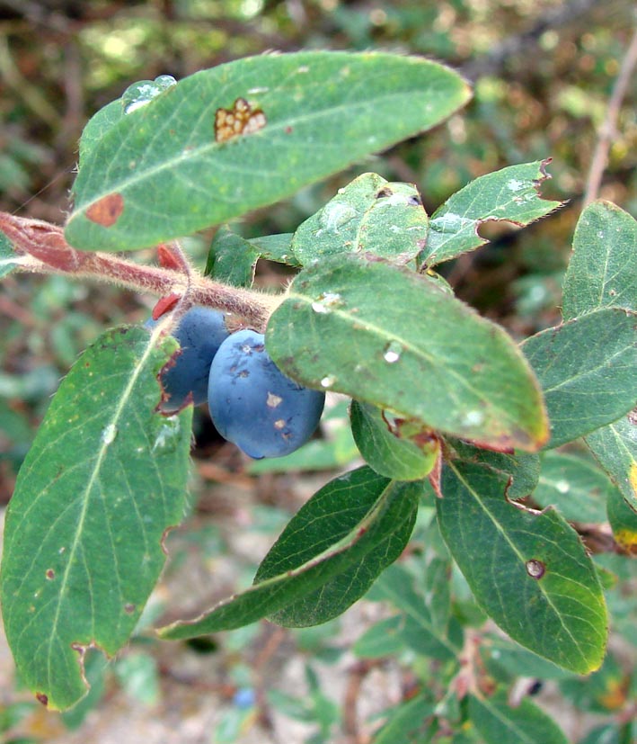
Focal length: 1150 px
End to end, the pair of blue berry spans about 2.0 centimetres.
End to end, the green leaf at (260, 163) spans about 3.5 centimetres.
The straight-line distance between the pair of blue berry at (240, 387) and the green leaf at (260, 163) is 2.5 centimetres.
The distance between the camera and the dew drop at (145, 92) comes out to 12.7 centimetres.
